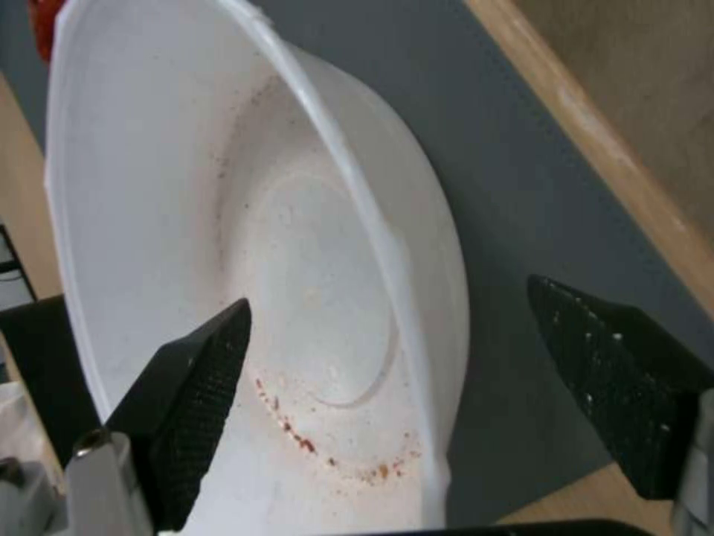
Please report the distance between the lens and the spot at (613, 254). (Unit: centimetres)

Around 15.7 cm.

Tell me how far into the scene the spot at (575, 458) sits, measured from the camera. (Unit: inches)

Around 7.4 in.

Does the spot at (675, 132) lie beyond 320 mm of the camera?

Yes.

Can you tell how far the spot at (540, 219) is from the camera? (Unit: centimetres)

Around 17.1 cm.

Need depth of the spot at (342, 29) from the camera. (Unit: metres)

Around 0.211 m.

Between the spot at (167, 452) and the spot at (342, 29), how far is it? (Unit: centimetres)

Around 19.0 cm.

